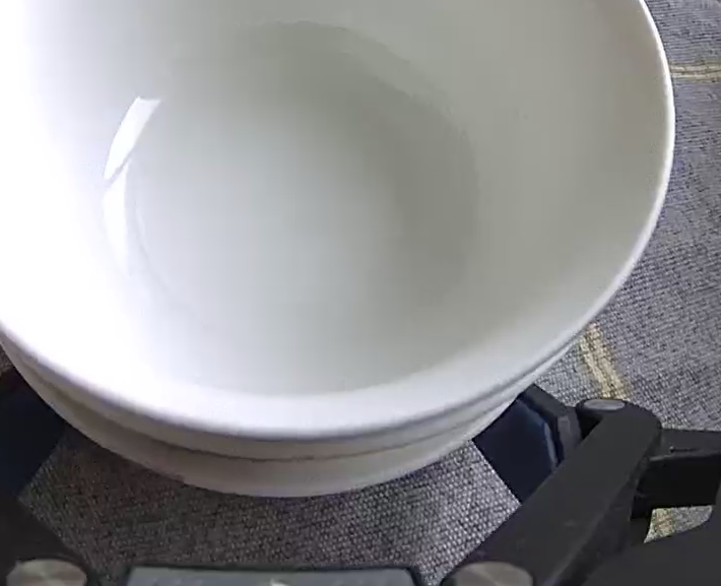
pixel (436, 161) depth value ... 13 centimetres
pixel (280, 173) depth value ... 13 centimetres
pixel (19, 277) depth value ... 9 centimetres
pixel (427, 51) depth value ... 13 centimetres
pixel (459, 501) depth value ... 17 centimetres
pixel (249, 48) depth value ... 13 centimetres
